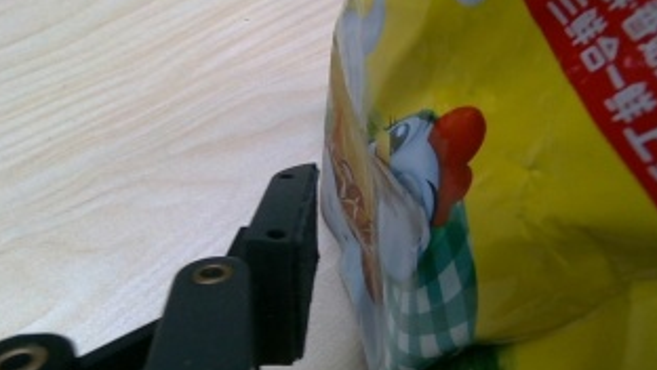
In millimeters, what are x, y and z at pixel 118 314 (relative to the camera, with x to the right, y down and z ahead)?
(-66, 41, 146)

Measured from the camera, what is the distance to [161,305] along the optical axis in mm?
148

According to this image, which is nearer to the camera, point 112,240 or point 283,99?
point 112,240

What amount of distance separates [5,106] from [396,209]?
0.600ft

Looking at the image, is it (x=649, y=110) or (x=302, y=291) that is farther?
(x=302, y=291)

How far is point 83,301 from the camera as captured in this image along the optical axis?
148 millimetres

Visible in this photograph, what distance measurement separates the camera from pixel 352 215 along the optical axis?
0.11 m

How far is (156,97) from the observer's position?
7.71 inches

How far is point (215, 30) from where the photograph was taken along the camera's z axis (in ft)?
0.72

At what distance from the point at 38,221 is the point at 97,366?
4.67 inches

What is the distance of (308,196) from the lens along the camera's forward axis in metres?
0.10

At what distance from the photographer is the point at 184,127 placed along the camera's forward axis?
0.19 meters

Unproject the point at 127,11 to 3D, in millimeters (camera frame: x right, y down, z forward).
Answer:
(-94, -82, 225)

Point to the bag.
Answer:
(565, 181)

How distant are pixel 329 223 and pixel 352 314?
3.1cm

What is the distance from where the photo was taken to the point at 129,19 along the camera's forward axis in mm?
221

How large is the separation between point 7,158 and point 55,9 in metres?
0.09

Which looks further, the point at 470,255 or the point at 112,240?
the point at 112,240
